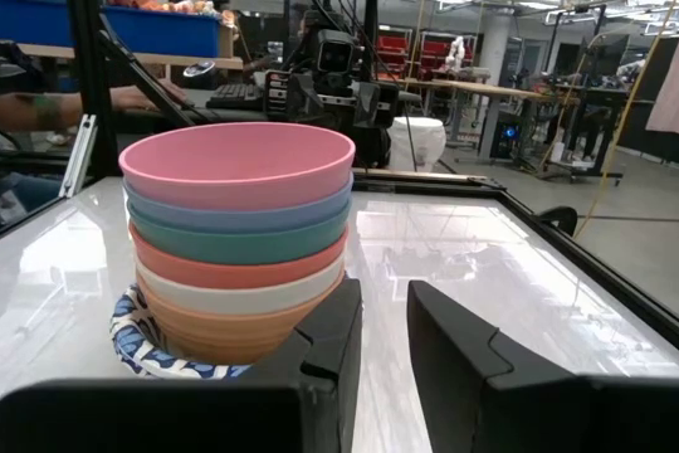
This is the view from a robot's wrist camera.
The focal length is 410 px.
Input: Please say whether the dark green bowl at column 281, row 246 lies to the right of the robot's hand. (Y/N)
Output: N.
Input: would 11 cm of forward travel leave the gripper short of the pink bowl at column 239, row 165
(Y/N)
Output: Y.
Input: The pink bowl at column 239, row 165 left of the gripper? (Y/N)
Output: Y.
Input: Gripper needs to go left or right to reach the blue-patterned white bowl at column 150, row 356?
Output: Left.
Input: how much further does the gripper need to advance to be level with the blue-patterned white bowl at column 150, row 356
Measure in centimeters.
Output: 10.6 cm.
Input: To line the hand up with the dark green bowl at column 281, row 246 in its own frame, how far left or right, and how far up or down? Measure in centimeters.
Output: 4.7 cm to the left, 3.6 cm down.
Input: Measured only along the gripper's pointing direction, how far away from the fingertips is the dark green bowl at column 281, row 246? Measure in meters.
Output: 0.119 m.
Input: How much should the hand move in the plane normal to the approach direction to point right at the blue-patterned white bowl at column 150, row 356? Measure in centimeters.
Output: 12.9 cm to the left, 10.4 cm down.
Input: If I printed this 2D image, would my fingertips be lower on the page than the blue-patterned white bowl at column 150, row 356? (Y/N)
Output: N.
